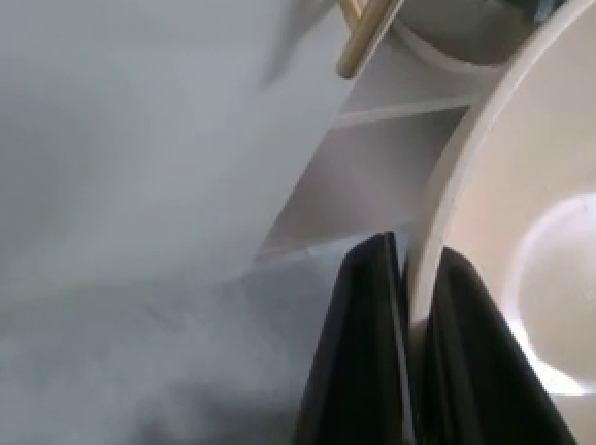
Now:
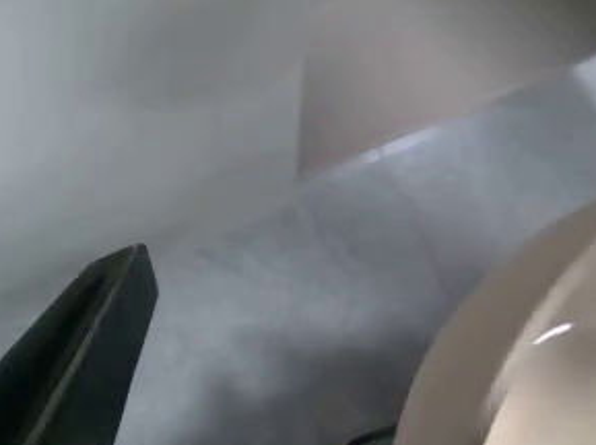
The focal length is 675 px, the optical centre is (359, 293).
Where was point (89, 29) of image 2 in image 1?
[214, 134]
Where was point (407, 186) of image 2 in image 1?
[324, 282]
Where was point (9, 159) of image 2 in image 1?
[111, 202]
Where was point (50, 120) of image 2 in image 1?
[153, 182]
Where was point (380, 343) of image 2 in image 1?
[289, 405]
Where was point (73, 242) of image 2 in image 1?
[87, 276]
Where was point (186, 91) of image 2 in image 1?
[233, 179]
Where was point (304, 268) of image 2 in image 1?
[234, 336]
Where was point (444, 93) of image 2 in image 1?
[366, 214]
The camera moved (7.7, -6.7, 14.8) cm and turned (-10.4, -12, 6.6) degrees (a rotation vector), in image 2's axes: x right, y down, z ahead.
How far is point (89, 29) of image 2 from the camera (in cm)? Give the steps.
In image 1: (214, 134)
Lens distortion: small
Without the rotation = (214, 134) rotated by (10.4, 12, -6.6) degrees = (328, 14)
Parallax in x = 328 - 89 = 239 px
Pixels from centre = 328 - 359 = -31 px
Depth = (focal length × move right - pixels from centre × move ahead) / parallax = (675 × 7.7 - (-31) × 14.8) / 239 = (5197.5 - (-458.8)) / 239 = 5656.3 / 239 = 23.7 cm
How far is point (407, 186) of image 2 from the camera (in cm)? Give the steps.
In image 1: (324, 282)
Lens distortion: small
Without the rotation = (324, 282) rotated by (10.4, 12, -6.6) degrees = (459, 153)
Parallax in x = 459 - 407 = 52 px
Pixels from centre = 459 - 359 = 100 px
Depth = (focal length × move right - pixels from centre × move ahead) / parallax = (675 × 7.7 - 100 × 14.8) / 52 = (5197.5 - 1480) / 52 = 3717.5 / 52 = 71.5 cm
